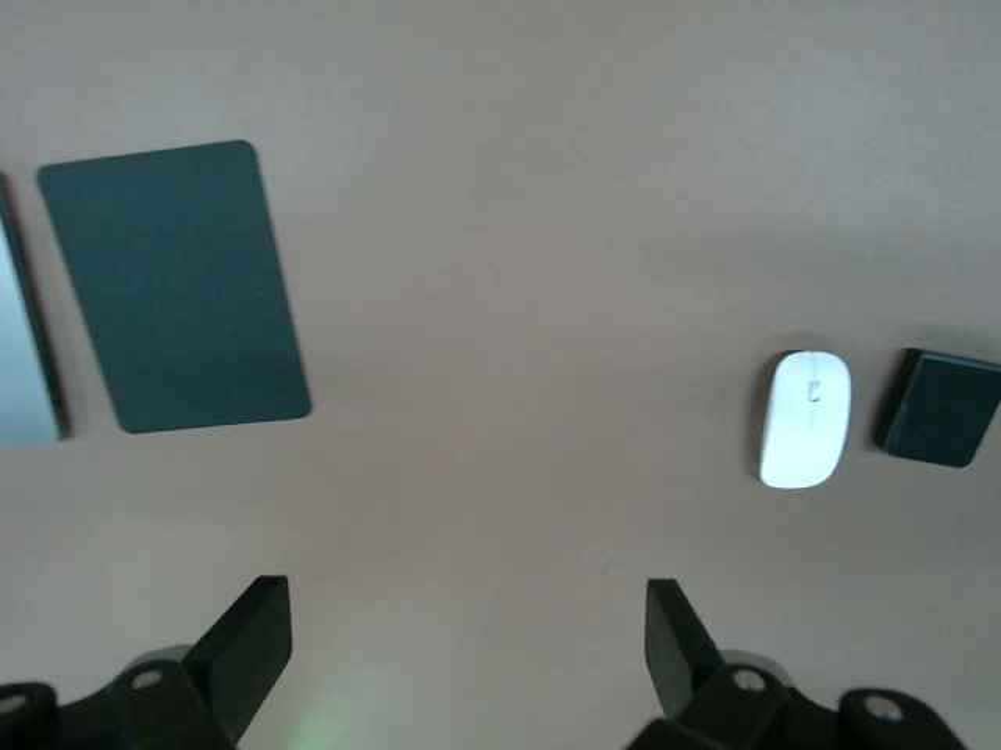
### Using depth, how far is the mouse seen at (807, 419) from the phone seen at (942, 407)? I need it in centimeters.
10.7

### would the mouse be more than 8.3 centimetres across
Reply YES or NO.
NO

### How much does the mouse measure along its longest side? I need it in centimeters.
10.9

